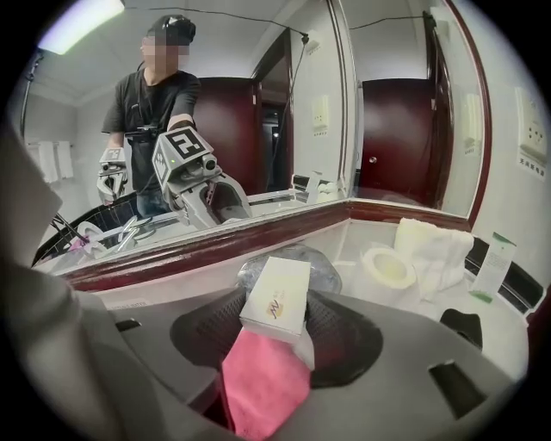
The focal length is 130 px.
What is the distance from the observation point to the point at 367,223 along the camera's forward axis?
19.9 cm

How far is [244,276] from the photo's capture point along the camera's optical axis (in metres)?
0.131

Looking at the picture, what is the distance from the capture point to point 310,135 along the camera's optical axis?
580mm

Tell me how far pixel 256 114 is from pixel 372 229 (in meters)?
1.526

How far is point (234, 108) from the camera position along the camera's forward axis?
1015 millimetres

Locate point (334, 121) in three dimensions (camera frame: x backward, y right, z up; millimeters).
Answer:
(-435, 241, 429)

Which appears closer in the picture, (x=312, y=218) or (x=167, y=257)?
(x=167, y=257)

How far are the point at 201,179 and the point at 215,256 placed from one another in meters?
0.109

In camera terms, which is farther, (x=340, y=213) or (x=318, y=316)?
(x=340, y=213)

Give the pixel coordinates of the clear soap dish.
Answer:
(320,265)

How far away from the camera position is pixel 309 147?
2.012ft

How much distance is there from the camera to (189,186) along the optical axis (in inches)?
5.92

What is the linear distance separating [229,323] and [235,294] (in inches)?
0.89

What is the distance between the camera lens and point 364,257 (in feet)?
0.419

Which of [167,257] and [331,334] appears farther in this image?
[167,257]

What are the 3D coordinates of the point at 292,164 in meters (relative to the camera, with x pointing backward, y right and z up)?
(-0.787, 0.099, 0.375)

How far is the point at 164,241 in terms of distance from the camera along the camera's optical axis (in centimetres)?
10.3

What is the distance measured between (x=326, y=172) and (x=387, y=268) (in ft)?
1.788
